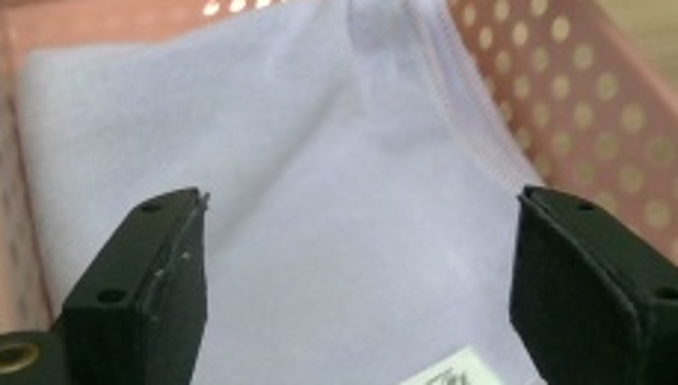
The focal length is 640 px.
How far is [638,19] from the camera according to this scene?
0.392 metres

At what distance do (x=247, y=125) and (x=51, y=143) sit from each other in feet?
0.217

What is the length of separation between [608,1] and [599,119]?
192mm

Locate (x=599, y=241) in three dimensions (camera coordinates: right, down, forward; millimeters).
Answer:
(34, 6, 86)

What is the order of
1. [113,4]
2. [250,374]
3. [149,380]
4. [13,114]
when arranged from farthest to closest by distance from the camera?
[113,4]
[13,114]
[250,374]
[149,380]

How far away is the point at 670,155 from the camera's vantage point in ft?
0.713

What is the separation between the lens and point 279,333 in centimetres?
19.4

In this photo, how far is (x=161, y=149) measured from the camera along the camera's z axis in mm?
216

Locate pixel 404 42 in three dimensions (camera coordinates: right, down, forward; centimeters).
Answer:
(2.6, -6.1, 26.3)

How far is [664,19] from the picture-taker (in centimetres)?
40.0

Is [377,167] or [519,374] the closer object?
[519,374]

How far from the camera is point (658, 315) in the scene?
7.1 centimetres

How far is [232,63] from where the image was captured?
0.237 m

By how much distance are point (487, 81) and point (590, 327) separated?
0.221 meters

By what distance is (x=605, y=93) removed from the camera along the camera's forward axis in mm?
236

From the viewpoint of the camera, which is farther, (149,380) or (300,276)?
(300,276)

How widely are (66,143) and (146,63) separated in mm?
42

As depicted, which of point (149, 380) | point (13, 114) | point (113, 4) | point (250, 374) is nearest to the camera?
point (149, 380)

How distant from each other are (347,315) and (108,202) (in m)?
0.084

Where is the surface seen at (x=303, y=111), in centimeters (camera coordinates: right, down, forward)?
(-1.4, -3.0, 23.7)

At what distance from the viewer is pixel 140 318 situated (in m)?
0.067

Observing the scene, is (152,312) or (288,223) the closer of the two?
(152,312)

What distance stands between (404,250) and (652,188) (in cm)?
8.8
